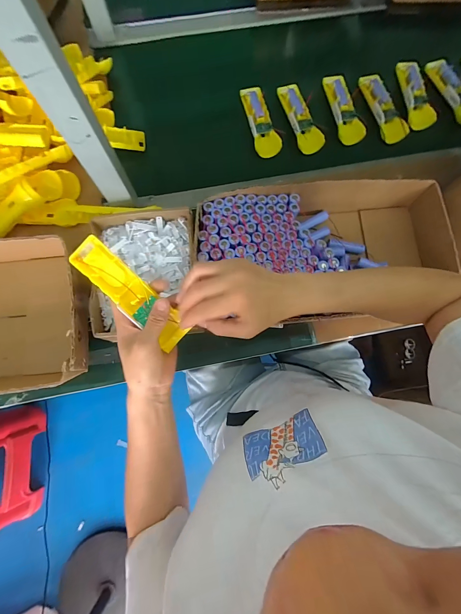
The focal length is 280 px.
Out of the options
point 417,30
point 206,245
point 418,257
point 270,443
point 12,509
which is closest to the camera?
point 270,443

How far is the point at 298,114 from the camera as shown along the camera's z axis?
0.56 meters

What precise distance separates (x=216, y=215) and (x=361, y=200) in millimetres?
264

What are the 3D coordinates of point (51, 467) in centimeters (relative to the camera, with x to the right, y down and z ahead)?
(-68.5, 61.5, 107.6)

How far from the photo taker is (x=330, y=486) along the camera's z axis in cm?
23.7

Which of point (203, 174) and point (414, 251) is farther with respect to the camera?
point (203, 174)

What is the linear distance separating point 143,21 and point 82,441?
1.38 m

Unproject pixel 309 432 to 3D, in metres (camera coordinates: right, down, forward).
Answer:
(0.084, 0.135, 0.300)

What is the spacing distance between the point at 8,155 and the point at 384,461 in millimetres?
690

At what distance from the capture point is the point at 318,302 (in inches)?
12.96

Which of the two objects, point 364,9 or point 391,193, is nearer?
point 391,193

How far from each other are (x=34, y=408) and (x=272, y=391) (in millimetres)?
1055

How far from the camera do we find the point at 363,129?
548 mm

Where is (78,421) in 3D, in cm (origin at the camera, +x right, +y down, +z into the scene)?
(-63.5, 48.0, 117.1)

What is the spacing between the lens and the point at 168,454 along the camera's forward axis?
0.38 m

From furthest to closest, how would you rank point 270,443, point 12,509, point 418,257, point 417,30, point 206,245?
point 12,509, point 417,30, point 418,257, point 206,245, point 270,443

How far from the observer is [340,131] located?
1.817 feet

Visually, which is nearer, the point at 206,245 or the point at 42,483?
the point at 206,245

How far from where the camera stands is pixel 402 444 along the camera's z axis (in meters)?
0.23

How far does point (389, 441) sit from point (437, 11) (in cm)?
89.5

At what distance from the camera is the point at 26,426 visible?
3.481 feet

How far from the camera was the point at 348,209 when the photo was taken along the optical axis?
0.52 metres

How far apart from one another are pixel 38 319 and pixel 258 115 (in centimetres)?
57.9
